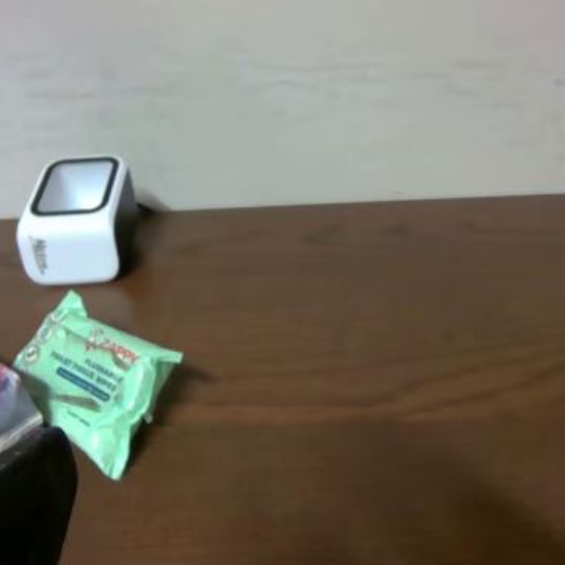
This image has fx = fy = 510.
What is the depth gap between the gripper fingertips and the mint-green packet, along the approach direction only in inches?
7.3 inches ahead.

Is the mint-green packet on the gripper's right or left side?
Left, that's it.

